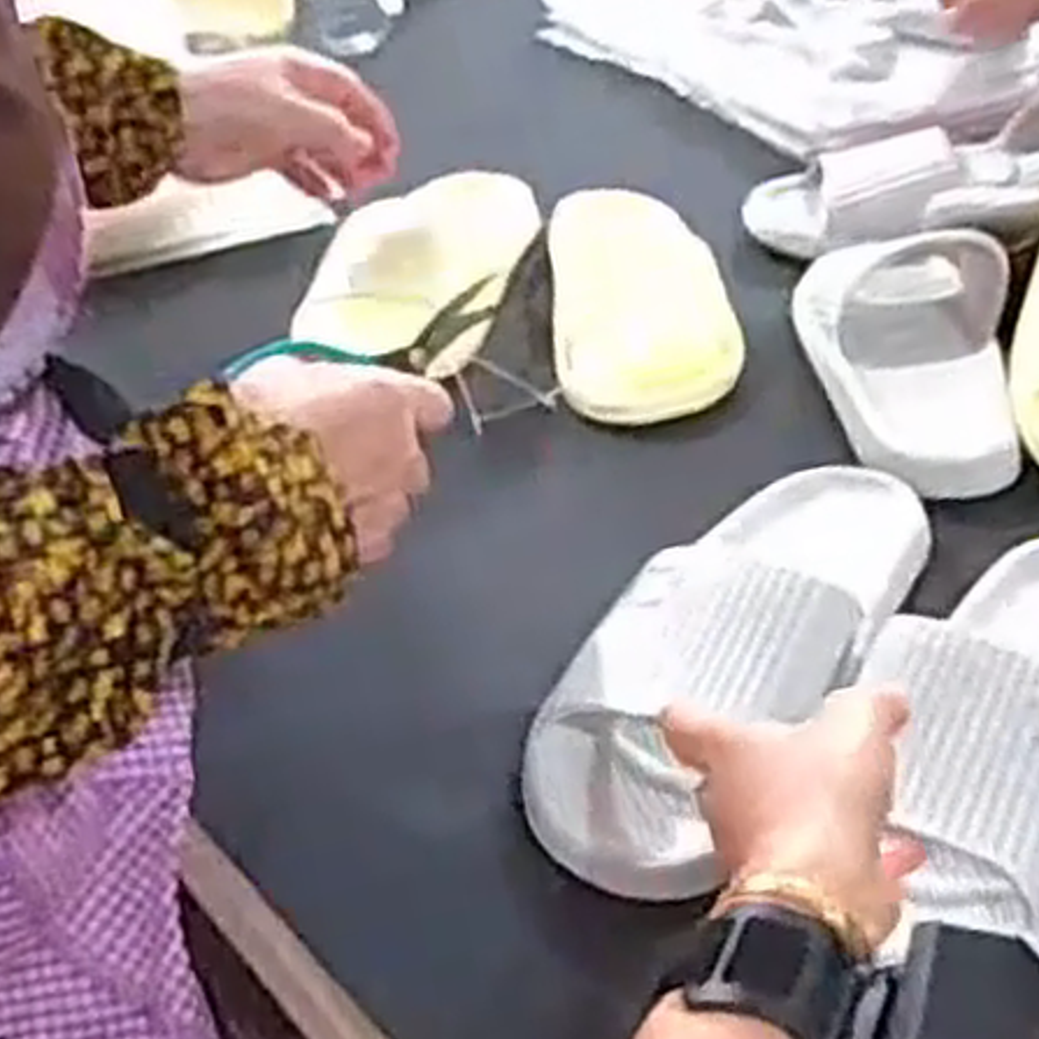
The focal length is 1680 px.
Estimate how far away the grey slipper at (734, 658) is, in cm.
70.9
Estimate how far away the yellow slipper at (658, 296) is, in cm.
98.7
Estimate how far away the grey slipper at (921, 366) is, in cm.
92.1
